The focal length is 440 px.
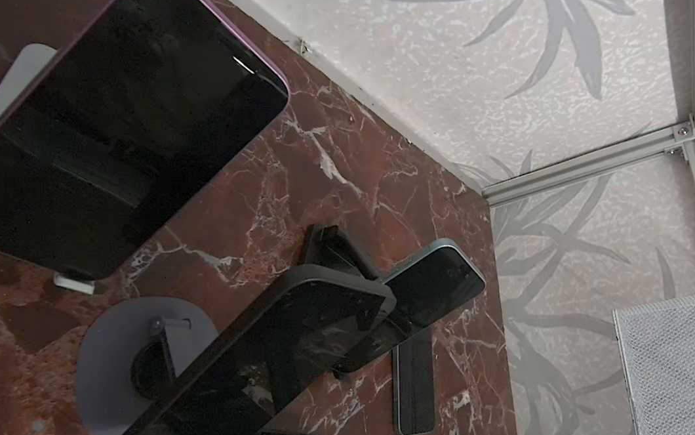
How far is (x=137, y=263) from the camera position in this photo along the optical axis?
308 millimetres

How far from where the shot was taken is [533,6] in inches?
18.41

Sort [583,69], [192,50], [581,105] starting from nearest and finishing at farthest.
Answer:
[192,50] < [583,69] < [581,105]

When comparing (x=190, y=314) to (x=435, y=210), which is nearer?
(x=190, y=314)

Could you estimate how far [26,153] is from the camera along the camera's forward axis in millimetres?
219

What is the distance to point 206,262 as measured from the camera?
0.343 meters

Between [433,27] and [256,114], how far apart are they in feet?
1.128

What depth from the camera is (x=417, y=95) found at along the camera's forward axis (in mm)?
607

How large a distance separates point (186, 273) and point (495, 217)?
2.175 feet

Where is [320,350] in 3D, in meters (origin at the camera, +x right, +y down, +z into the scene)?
(-0.011, 0.063, 0.228)

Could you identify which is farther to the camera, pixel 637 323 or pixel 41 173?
pixel 637 323

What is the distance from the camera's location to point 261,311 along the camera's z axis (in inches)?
7.33

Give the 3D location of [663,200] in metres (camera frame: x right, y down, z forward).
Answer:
(0.529, -0.030, 0.645)

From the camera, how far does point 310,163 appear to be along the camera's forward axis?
45.2cm

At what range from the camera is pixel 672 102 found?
0.597 meters

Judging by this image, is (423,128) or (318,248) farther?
(423,128)

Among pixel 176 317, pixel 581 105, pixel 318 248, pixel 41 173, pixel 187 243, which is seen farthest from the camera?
pixel 581 105

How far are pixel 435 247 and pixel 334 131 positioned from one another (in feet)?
0.755

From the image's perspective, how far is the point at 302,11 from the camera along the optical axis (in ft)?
1.609

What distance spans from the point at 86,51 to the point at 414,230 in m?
0.425

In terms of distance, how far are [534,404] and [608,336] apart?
0.570 ft

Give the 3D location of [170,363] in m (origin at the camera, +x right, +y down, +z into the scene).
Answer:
(-0.098, 0.080, 0.282)

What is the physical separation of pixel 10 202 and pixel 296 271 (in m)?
0.132
